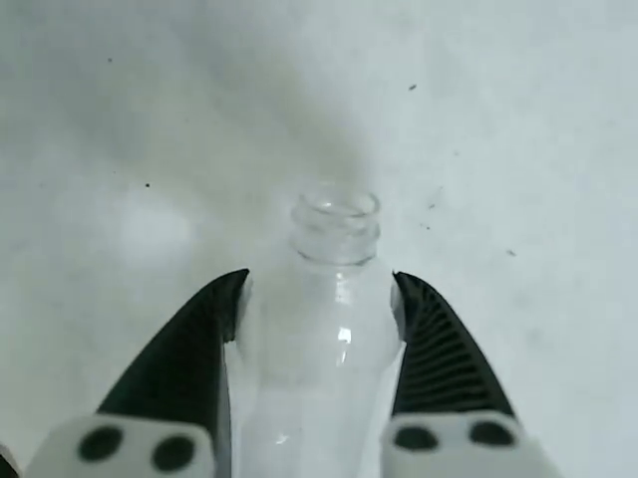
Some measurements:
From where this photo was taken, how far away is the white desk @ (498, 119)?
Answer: Around 13.2 cm.
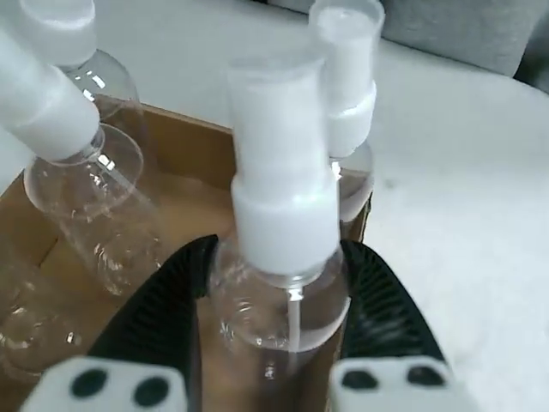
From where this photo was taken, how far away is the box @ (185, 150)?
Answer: Around 22.3 cm.
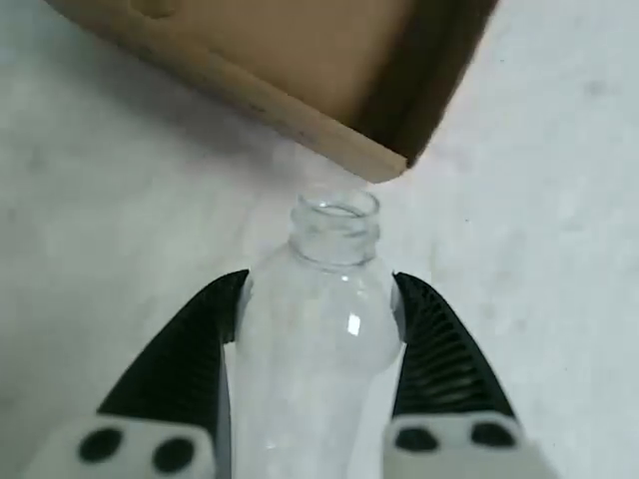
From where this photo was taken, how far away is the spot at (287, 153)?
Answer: Around 20.7 cm.
